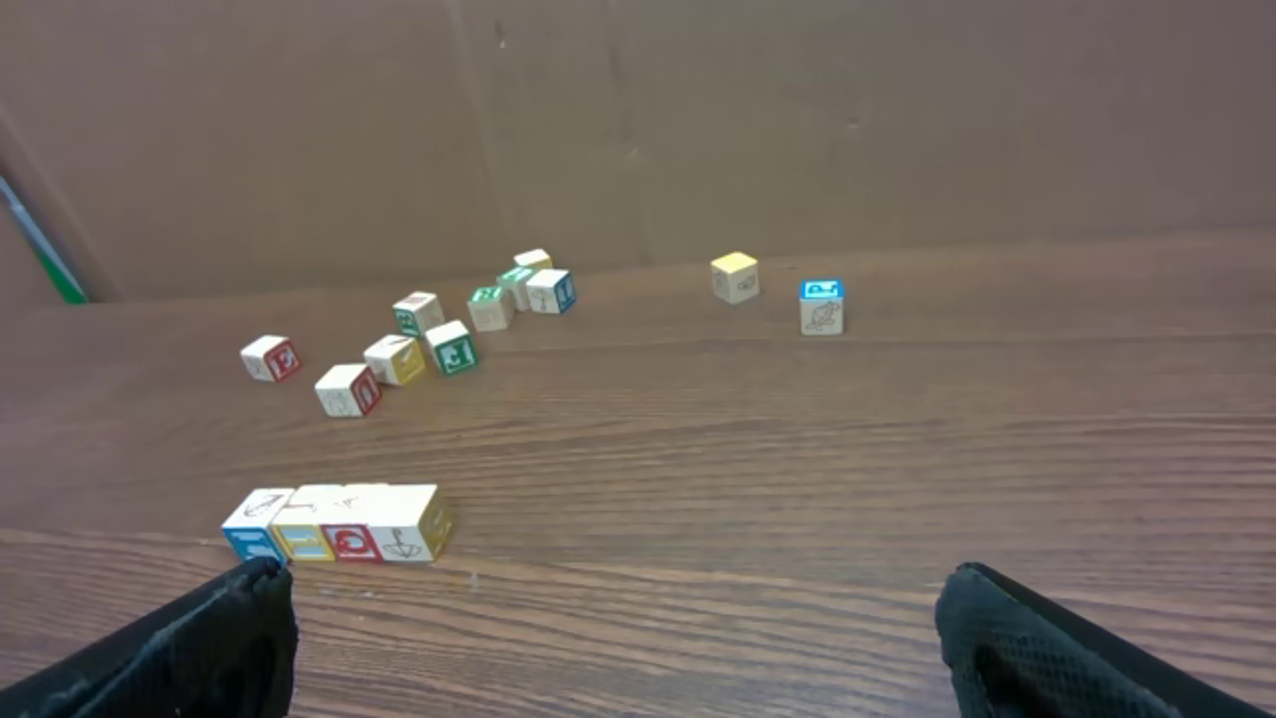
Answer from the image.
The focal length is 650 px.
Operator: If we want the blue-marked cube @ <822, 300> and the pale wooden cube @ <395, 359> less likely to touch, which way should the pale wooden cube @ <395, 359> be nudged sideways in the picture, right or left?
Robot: Left.
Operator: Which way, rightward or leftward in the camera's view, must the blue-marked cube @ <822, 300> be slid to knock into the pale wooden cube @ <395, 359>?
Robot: Leftward.
